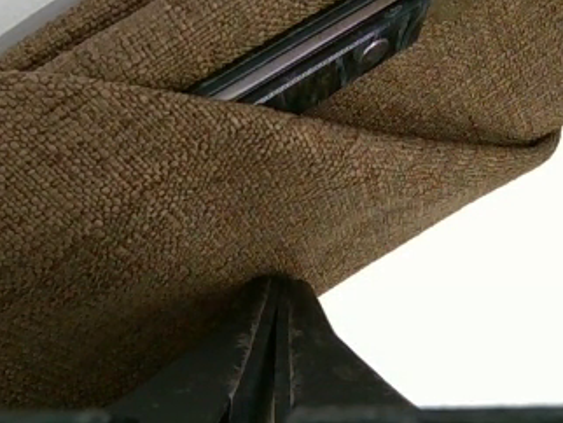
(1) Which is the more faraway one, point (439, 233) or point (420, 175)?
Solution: Point (439, 233).
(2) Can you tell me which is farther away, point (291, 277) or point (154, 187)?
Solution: Point (291, 277).
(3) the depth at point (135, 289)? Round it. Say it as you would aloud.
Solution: Twelve centimetres.
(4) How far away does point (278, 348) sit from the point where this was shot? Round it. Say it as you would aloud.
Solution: Ten centimetres.
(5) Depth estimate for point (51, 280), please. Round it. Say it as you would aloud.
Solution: Eleven centimetres.
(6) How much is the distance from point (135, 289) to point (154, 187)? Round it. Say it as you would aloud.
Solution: Two centimetres.
